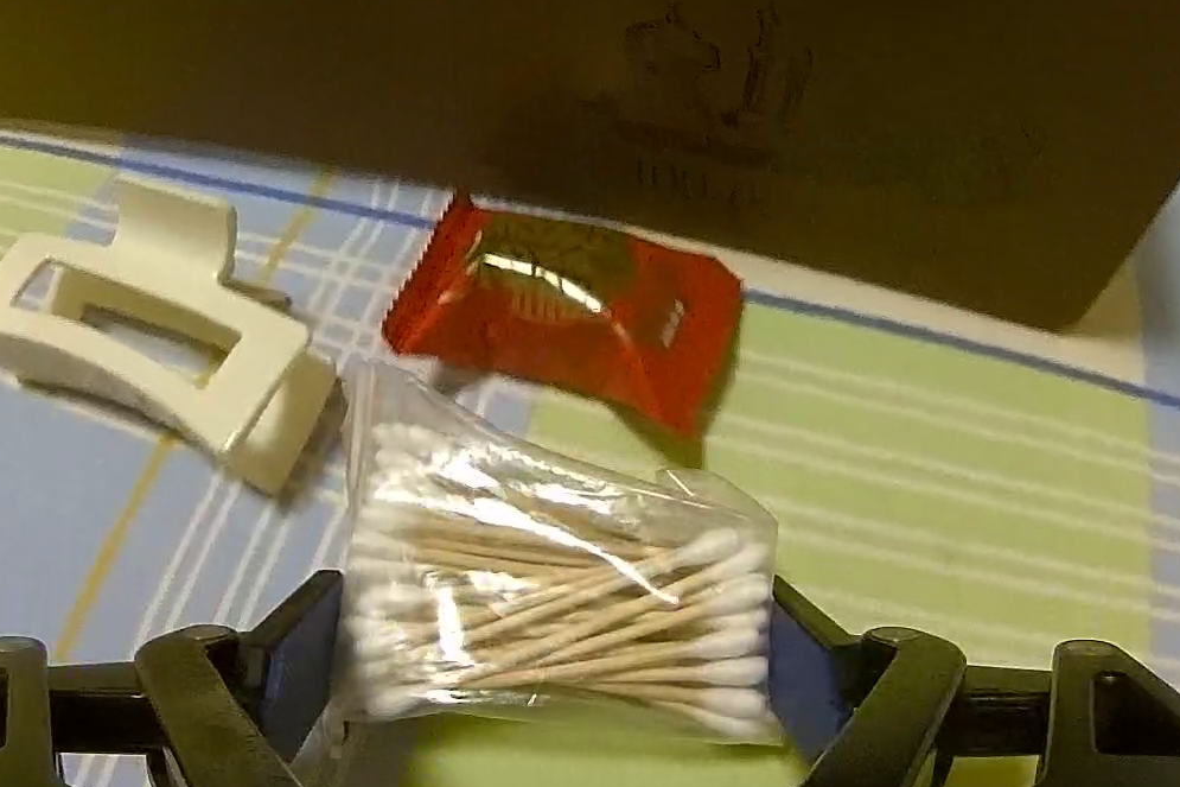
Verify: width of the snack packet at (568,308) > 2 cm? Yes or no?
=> Yes
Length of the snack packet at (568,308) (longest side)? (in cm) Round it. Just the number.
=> 7
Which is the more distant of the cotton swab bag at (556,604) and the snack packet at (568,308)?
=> snack packet
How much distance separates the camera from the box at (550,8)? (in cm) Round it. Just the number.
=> 15
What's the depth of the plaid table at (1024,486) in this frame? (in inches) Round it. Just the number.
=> 6
